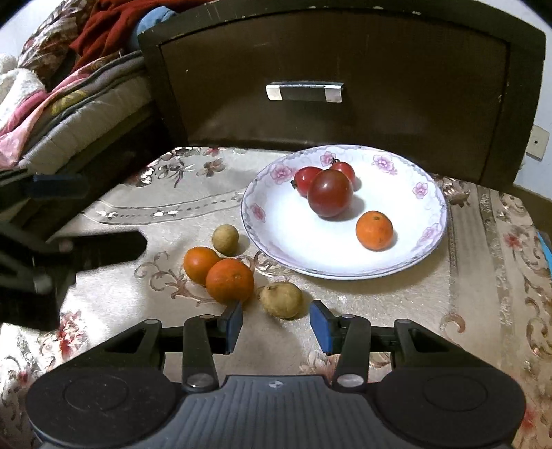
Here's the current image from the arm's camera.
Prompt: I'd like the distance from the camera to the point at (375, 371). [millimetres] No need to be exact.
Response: About 140 millimeters from the camera.

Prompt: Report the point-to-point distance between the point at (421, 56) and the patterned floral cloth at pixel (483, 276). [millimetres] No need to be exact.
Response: Just about 218 millimeters.

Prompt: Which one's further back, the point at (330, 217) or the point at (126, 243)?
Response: That's the point at (330, 217).

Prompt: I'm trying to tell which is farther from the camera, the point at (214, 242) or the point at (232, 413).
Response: My answer is the point at (214, 242).

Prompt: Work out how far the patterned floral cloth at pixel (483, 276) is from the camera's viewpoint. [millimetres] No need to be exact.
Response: I'd say 165 millimeters.

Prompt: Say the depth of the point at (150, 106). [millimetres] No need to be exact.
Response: 379 millimeters from the camera.

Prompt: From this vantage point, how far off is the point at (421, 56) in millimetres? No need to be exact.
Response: 173 millimeters, roughly.

